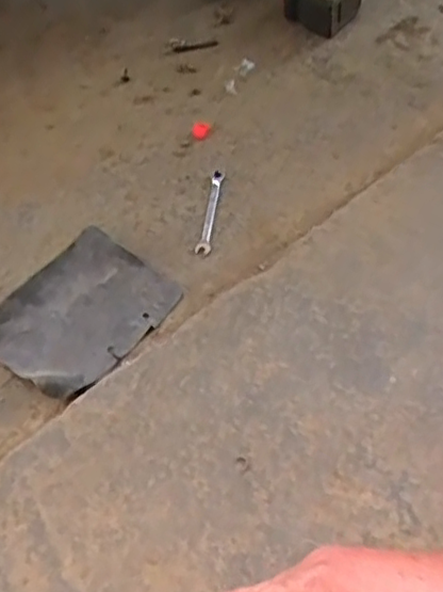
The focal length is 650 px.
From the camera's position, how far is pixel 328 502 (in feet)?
2.128

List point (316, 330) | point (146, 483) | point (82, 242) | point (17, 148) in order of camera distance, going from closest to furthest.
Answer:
point (146, 483), point (316, 330), point (82, 242), point (17, 148)

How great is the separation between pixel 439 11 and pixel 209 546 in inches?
37.67

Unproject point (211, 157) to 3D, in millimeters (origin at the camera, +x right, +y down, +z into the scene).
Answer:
(-15, -210, 968)

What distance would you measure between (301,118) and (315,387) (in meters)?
0.477

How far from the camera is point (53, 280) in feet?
2.839

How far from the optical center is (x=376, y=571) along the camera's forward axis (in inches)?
10.97

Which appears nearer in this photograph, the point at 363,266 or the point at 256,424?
the point at 256,424

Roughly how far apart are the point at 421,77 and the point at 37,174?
2.083 ft

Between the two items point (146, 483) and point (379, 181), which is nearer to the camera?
point (146, 483)

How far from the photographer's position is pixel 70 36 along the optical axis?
3.877 feet

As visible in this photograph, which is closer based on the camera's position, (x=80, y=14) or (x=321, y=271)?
(x=321, y=271)

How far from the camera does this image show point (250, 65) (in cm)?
106.0

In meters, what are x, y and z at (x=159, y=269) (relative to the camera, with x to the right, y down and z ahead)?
(-0.085, -0.037, 0.885)

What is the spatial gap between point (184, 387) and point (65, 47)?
735mm

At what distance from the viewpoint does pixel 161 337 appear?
809 mm

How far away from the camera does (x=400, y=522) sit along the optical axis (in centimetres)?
63.0

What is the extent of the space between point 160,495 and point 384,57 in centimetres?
79.0

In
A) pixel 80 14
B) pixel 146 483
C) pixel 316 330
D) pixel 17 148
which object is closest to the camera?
pixel 146 483

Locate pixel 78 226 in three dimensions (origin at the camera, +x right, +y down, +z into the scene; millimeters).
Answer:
(-204, -99, 927)

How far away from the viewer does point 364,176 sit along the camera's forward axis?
93.5cm

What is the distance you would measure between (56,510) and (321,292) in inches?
15.07

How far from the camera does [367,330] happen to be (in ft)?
2.478
